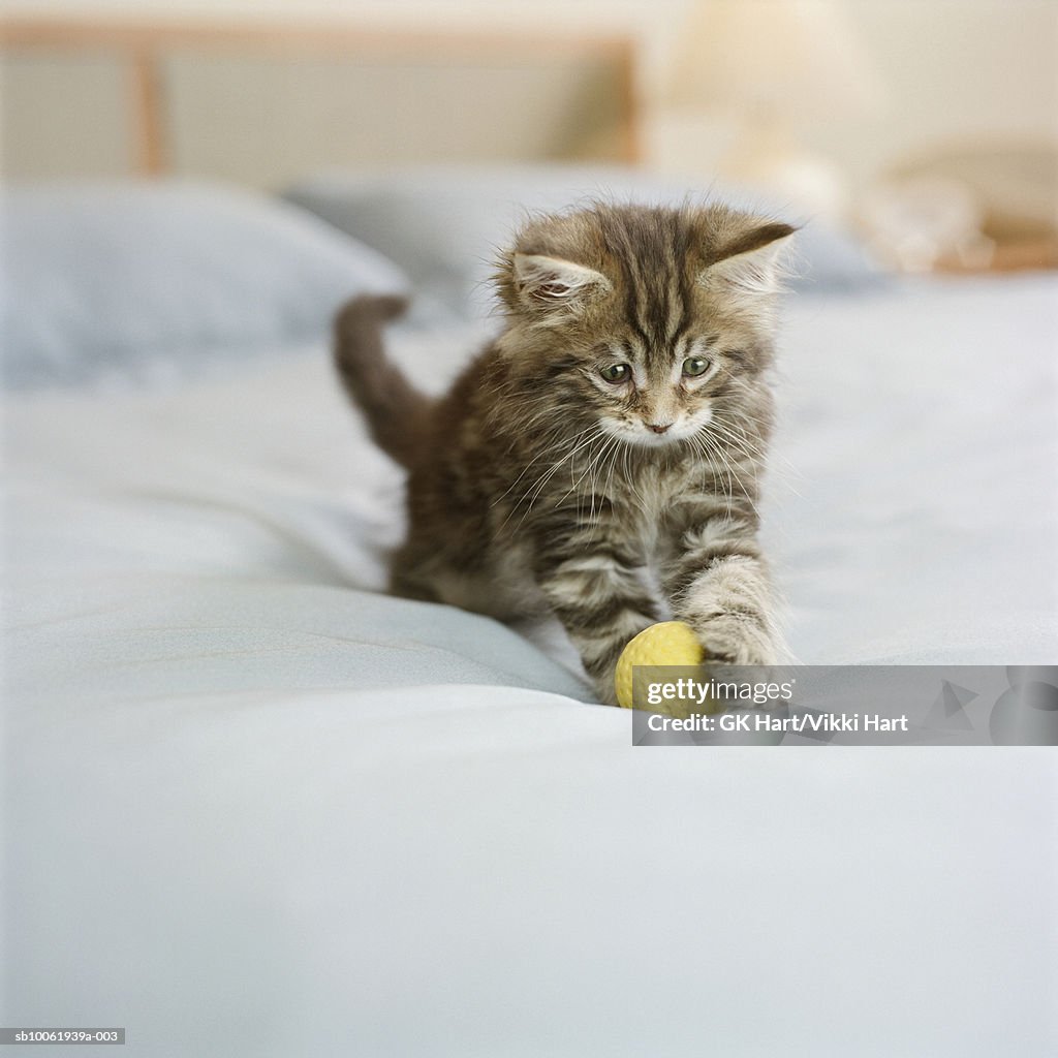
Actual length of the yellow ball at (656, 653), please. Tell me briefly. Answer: Looks like 0.035 m.
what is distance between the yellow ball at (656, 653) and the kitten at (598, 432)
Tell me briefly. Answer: roughly 0.094 m
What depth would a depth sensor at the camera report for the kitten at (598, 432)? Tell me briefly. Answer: Estimated at 0.686 m.
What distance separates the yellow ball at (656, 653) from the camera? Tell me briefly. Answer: Approximately 0.650 m.
